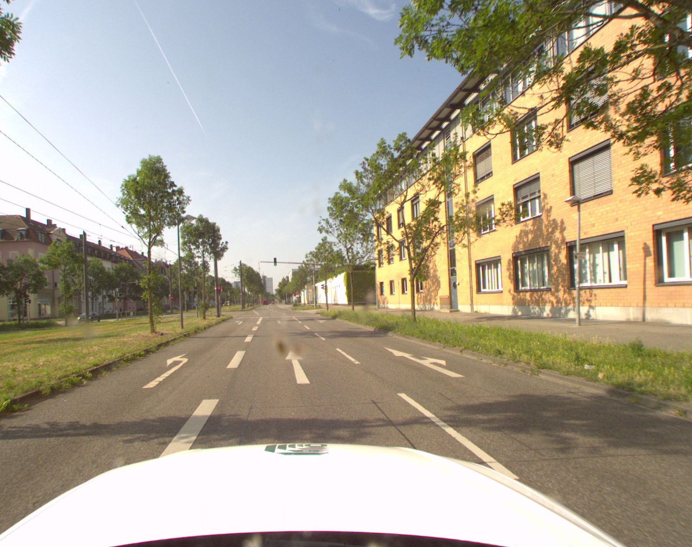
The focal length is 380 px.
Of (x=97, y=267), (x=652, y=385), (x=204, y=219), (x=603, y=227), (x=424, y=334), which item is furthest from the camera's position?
(x=97, y=267)

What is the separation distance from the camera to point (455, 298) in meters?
28.8

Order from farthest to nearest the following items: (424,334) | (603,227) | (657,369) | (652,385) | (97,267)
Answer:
(97,267) → (603,227) → (424,334) → (657,369) → (652,385)

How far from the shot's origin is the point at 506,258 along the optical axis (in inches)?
893

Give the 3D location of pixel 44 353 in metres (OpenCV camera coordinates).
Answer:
(-8.89, 2.29, 9.95)

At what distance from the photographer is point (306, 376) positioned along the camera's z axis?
23.9ft

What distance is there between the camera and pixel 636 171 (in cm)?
884

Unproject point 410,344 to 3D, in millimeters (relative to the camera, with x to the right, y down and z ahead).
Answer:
(1978, 2287, 12789)

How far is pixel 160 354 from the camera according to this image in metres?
10.4

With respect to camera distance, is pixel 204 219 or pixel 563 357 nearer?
pixel 563 357

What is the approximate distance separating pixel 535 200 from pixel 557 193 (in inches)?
154

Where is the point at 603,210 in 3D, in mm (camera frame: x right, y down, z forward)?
(9744, -2353, 16675)

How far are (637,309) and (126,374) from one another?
16843mm

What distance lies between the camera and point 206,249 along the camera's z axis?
29813mm

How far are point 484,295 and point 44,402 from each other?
23530 mm

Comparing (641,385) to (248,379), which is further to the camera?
(248,379)

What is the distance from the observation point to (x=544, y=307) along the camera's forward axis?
1987 centimetres

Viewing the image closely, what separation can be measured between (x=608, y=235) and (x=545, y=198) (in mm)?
3886

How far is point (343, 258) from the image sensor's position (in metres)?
32.2

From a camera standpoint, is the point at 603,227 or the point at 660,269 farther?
the point at 603,227

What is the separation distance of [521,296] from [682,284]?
7749 mm

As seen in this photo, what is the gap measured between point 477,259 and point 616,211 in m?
9.89

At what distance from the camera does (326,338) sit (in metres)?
14.7
